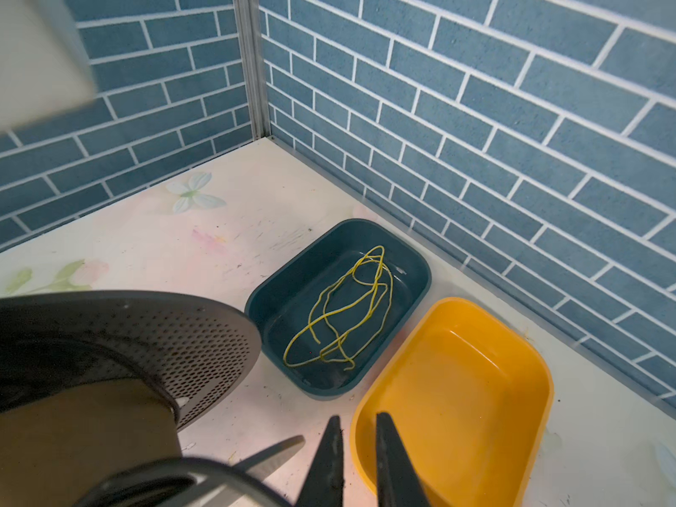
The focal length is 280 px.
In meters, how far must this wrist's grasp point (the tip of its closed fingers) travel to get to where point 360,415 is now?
0.220

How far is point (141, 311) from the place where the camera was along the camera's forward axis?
0.358ft

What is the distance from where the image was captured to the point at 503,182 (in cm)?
40.7

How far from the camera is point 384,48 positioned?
437 millimetres

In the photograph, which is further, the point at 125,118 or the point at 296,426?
the point at 125,118

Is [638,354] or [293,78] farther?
[293,78]

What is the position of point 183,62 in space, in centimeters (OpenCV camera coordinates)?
(-27.5, -31.9, 54.7)

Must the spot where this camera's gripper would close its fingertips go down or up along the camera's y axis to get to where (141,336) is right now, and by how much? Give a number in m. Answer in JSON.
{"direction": "up", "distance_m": 0.023}

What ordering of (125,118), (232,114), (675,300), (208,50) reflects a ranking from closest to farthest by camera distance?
(675,300)
(125,118)
(208,50)
(232,114)

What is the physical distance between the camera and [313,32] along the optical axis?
1.675ft

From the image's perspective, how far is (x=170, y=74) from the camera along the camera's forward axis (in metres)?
0.542

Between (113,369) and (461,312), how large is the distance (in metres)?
0.373

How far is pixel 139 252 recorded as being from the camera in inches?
18.27

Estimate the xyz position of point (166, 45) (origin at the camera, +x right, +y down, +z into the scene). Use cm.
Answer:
(-28.6, -32.6, 51.6)

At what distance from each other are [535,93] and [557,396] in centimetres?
37.4

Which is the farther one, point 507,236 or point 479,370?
point 507,236

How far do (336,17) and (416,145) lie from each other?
0.732 ft

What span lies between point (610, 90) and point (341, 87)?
0.385 m

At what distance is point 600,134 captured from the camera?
0.308 meters

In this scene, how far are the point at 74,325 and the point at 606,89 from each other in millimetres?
454

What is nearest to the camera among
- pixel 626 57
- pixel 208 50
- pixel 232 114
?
pixel 626 57

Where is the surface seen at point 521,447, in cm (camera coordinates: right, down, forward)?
(19.8, 19.5, 28.6)

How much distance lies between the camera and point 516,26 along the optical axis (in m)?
0.318

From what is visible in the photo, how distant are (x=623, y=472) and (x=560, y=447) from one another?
0.259 ft

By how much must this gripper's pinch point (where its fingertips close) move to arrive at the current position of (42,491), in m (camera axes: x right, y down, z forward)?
(-0.103, 0.020, 0.007)

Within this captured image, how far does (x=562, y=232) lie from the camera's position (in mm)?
383

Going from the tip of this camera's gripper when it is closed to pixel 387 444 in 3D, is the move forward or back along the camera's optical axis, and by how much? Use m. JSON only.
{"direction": "back", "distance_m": 0.017}
